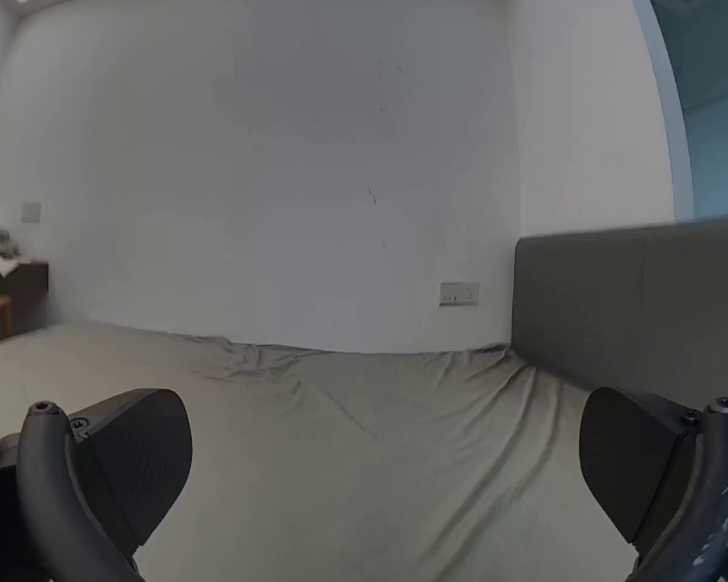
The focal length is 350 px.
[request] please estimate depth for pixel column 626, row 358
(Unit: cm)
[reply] 72.5 cm
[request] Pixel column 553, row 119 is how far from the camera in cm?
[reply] 105.0 cm
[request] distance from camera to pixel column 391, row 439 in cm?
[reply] 75.4 cm
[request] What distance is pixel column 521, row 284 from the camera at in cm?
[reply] 128.9 cm
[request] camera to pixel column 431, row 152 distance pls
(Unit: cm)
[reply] 138.3 cm
